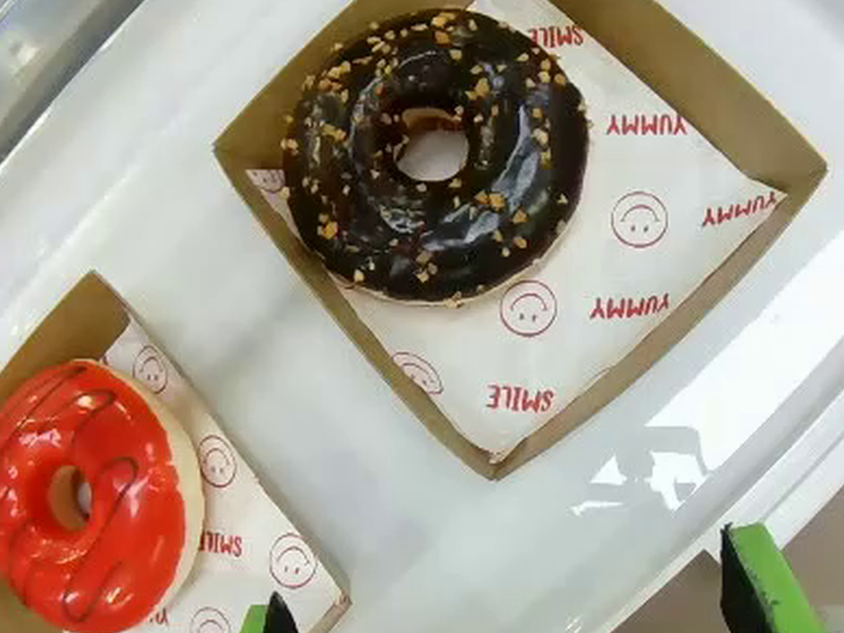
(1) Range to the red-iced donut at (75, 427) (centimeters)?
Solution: about 24.2cm
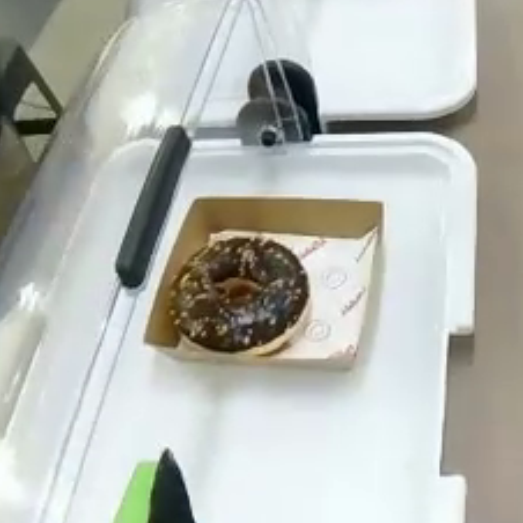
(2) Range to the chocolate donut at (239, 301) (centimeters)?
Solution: about 54.4cm
